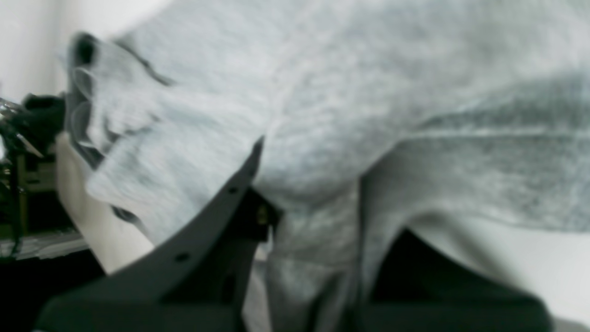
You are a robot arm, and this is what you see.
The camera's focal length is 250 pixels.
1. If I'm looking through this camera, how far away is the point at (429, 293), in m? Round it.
approx. 0.05 metres
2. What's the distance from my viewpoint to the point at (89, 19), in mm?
approx. 345 millimetres
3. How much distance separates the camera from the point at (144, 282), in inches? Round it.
approx. 2 inches
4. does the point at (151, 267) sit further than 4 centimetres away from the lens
yes
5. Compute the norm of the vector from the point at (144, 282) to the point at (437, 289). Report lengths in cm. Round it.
approx. 6 centimetres
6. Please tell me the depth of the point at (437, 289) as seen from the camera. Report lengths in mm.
approx. 49 millimetres
